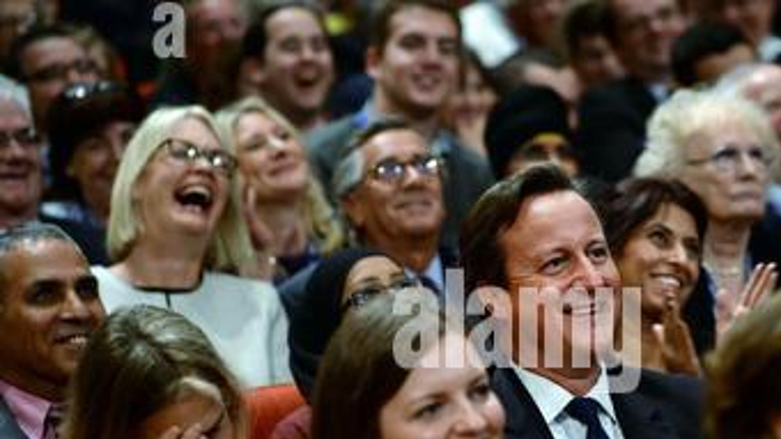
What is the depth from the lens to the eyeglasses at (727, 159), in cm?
1139.8
